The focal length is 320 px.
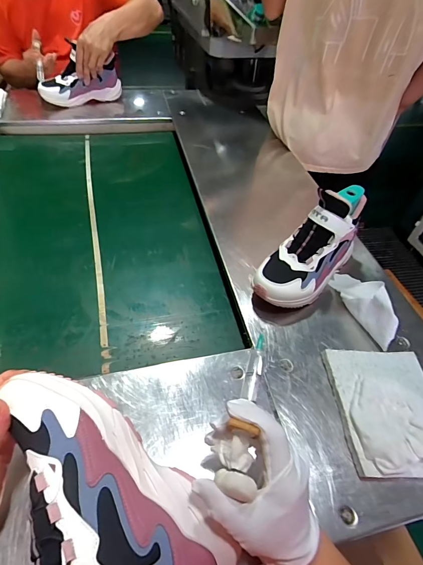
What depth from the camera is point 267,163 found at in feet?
3.192

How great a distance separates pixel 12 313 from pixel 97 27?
79.8 centimetres

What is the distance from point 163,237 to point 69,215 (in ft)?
0.708

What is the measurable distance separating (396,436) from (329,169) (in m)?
0.733

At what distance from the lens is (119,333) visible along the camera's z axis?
517mm

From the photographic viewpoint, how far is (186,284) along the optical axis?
0.603 metres

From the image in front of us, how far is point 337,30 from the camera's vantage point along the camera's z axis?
671 millimetres

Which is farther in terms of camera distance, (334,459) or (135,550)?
(334,459)

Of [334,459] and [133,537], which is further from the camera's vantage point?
[334,459]

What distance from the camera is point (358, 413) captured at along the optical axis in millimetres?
400

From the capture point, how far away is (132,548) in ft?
0.791

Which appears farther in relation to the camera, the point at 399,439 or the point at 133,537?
the point at 399,439

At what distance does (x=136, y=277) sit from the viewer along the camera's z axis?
0.600 m

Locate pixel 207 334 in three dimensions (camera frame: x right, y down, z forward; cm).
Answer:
(-0.6, 8.6, 53.1)

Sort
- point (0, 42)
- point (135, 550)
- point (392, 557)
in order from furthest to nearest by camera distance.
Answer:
point (0, 42), point (392, 557), point (135, 550)

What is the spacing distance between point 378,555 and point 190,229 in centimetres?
84.3

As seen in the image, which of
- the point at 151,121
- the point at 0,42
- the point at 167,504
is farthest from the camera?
the point at 0,42

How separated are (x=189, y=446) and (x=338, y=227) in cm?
37.9

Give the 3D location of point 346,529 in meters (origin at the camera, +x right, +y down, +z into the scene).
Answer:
(0.143, 0.262, 0.344)

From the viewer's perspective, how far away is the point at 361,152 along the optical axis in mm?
858

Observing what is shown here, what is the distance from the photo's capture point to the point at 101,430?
285 mm

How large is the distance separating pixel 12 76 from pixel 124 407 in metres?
1.276

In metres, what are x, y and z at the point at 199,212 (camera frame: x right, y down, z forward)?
(-0.027, -0.156, 0.721)
